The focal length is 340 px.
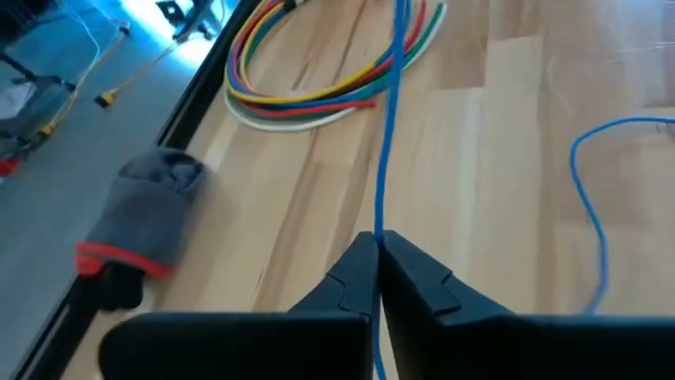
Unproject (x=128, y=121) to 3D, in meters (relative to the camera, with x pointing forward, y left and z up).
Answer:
(2.189, 1.374, 0.463)

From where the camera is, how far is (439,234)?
21.8 centimetres

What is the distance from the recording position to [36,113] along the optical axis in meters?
2.62

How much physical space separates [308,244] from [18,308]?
2030mm

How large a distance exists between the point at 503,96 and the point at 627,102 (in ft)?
0.25

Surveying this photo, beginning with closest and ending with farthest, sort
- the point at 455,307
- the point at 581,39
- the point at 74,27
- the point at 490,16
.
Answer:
the point at 455,307 < the point at 581,39 < the point at 490,16 < the point at 74,27

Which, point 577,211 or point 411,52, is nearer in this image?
point 577,211

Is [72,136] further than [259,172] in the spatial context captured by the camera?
Yes

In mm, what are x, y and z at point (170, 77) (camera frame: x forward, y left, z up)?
(2348, 1180, 803)

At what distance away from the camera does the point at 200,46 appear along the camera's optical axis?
2.45 m

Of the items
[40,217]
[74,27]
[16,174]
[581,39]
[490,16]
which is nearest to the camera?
[581,39]

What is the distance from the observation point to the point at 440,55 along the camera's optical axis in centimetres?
30.5

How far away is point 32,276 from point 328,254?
6.893 ft

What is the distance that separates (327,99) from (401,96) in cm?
6.5

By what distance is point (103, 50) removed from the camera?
2961mm

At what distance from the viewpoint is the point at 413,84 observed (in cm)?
29.6

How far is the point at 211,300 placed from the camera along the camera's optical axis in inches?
9.76

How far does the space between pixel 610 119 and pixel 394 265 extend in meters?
0.22

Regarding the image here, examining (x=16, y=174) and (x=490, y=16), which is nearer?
(x=490, y=16)

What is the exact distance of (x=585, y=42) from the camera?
259mm

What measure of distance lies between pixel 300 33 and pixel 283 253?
0.901ft

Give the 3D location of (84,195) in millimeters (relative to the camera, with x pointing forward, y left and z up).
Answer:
(1897, 1436, -13)

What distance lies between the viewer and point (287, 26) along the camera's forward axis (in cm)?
41.3
